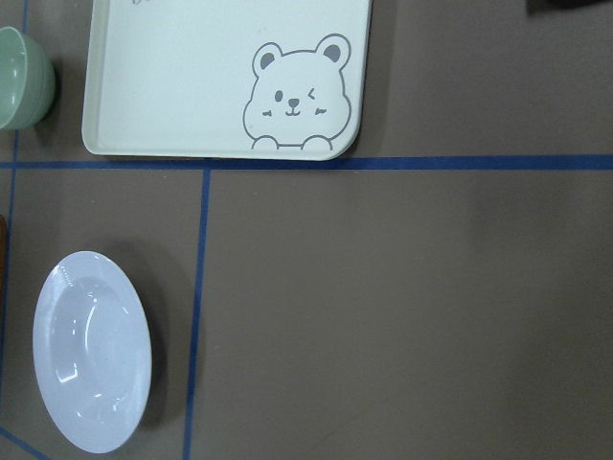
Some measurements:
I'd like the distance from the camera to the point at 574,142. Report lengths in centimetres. Somewhere near 28.6 centimetres.
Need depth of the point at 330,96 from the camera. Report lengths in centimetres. 37.9 centimetres from the camera.
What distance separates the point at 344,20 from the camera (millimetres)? Estimated at 377 millimetres.
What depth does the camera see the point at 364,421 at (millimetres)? Depth: 354 millimetres.
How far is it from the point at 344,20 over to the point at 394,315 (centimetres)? Roughly 25.0 centimetres in a straight line.
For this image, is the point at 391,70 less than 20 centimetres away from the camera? no
